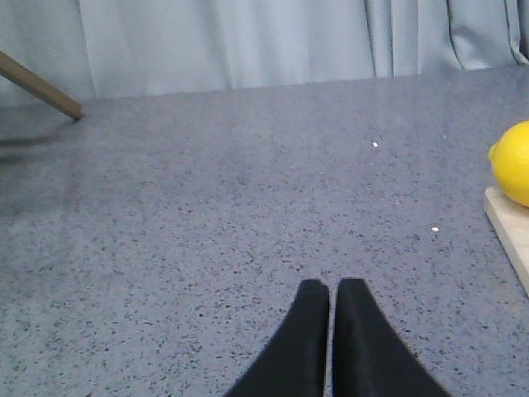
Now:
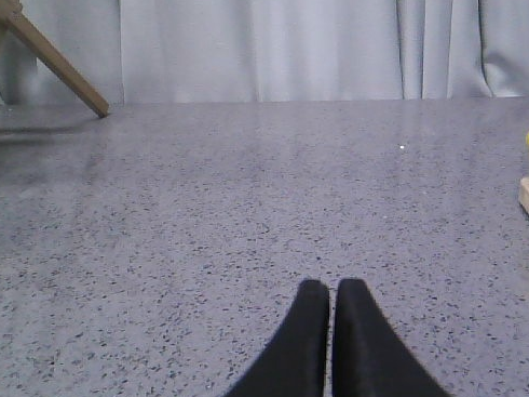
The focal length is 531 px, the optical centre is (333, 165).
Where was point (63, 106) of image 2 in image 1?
[34, 107]
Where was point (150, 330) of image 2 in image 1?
[154, 386]
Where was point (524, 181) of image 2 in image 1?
[488, 192]
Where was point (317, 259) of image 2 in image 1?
hidden
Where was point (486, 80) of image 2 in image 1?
[455, 52]
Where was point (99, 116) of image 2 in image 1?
[75, 119]
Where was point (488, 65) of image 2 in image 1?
[456, 37]
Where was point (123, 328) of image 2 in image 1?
[129, 386]
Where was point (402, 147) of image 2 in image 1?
[375, 145]
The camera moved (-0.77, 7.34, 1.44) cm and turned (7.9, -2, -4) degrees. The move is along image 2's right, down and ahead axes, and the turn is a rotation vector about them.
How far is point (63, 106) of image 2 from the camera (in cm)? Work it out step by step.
Match in image 1: (34, 107)
Lens distortion: small
Corrected for the turn = (34, 107) rotated by (-7.9, 2, 4) degrees = (62, 161)
Shift in y = 161 - 106 = 55 px
Pixels from centre = 161 - 165 = -4 px
Depth = (focal length * move down - pixels from centre * move ahead) / shift = (531 * 7.34 - (-4) * 1.44) / 55 = (3897.54 - (-5.76)) / 55 = 3903.3 / 55 = 71.0 cm
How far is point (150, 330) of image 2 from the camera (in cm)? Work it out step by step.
Match in image 1: (154, 386)
Lens distortion: small
Corrected for the turn = (154, 386) rotated by (-7.9, 2, 4) degrees = (144, 461)
Shift in y = 461 - 330 = 131 px
Pixels from centre = 461 - 165 = 296 px
Depth = (focal length * move down - pixels from centre * move ahead) / shift = (531 * 7.34 - 296 * 1.44) / 131 = (3897.54 - 426.24) / 131 = 3471.3 / 131 = 26.5 cm
